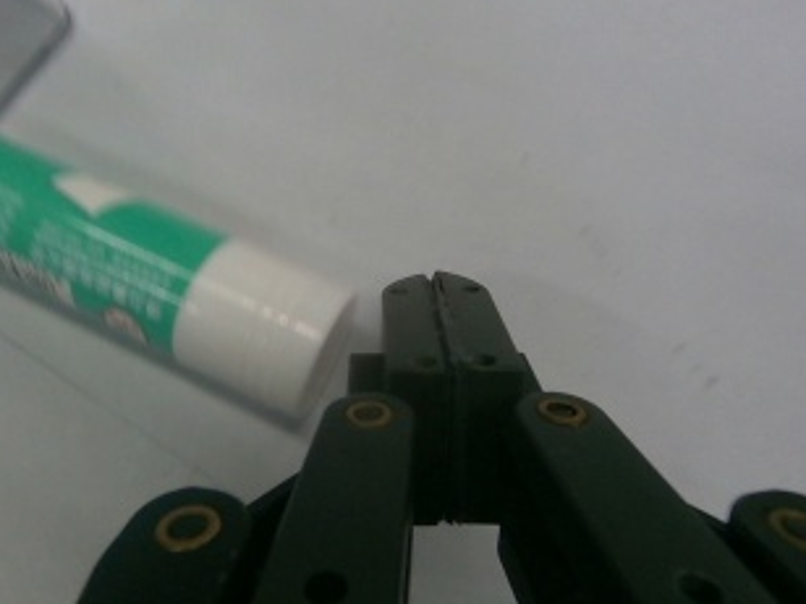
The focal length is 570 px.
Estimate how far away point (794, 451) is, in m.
0.116
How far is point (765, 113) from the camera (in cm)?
13.6
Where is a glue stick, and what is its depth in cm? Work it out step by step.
Pixel: (197, 294)
Edges: (73, 307), (126, 193)
Size in the image = √((126 - 73)² + (307 - 193)²) = 126 px
Actual size ≈ 2.5 cm
Depth = focal length · actual size / size in the image = 570 · 2.5 / 126 = 11.3 cm
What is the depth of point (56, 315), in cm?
12.3
